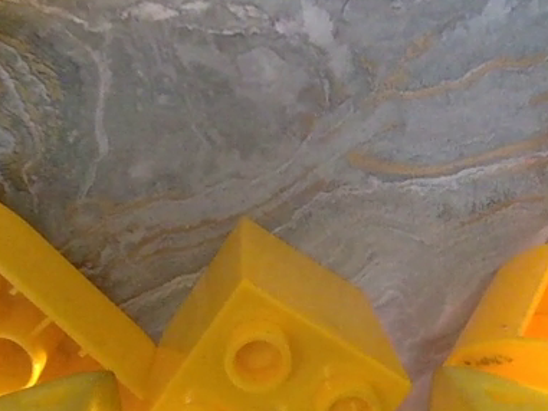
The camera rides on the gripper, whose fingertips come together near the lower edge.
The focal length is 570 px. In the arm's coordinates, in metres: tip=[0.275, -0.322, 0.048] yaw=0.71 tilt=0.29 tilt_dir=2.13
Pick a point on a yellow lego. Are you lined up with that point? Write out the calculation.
Yellow lego: pixel (278, 375)
Where the gripper would land: (272, 401)
Gap right in the image: about 0.000 m
Gap up in the image: about 0.009 m
Image right, in the arm's axes = (cos(yaw), sin(yaw)) = (cos(0.71), sin(0.71)) = (0.758, 0.652)
Image up, in the arm's axes = (-sin(yaw), cos(yaw)) = (-0.652, 0.758)
Move = gap right * image right + gap up * image up = 0.000 * (0.758, 0.652) + 0.009 * (-0.652, 0.758) = (-0.006, 0.007) m
Target = tip + move = (0.275, -0.322) + (-0.006, 0.007) = (0.269, -0.315) m
Length of the move = sqrt((-0.006)^2 + 0.007^2) = 0.009 m
Lined up (within 0.02 m)? 0.009 < 0.02, so yes
